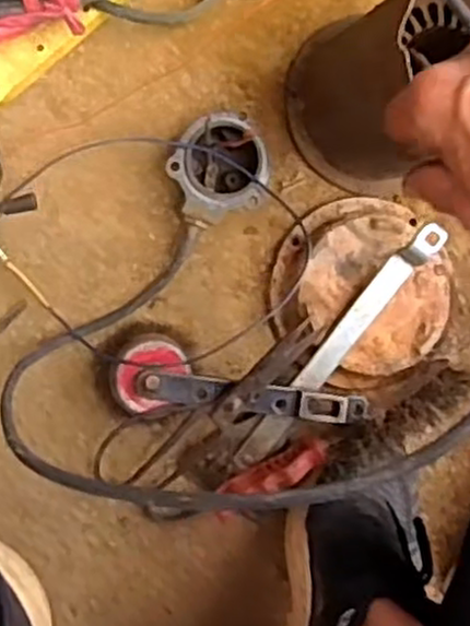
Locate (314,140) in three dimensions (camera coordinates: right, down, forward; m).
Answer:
(0.064, -0.140, 0.642)

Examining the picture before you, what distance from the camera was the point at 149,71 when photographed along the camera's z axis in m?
0.617

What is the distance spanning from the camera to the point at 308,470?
2.047ft

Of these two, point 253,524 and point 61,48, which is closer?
point 61,48

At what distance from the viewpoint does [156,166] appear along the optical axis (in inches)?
24.63

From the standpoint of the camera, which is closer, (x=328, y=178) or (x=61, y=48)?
(x=61, y=48)

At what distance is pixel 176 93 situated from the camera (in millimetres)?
623

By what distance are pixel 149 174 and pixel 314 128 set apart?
0.454ft

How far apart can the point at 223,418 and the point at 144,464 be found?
7.7 cm

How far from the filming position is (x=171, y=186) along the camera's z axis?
62.9 centimetres

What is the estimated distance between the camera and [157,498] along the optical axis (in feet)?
1.331

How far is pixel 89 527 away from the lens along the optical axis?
0.637 m

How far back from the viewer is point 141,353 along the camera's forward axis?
0.597 metres

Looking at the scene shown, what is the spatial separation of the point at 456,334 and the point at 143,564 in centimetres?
31.7

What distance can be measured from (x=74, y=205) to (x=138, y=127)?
3.17 inches

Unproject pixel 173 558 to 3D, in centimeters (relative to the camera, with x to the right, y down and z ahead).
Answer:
(-5.0, 19.1, 64.9)

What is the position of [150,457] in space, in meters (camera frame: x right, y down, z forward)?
(-0.067, 0.111, 0.631)

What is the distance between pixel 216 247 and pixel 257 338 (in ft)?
0.263

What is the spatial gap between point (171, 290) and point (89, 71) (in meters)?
0.186

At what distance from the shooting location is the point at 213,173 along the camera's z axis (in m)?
0.621

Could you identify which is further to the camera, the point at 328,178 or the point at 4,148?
the point at 328,178
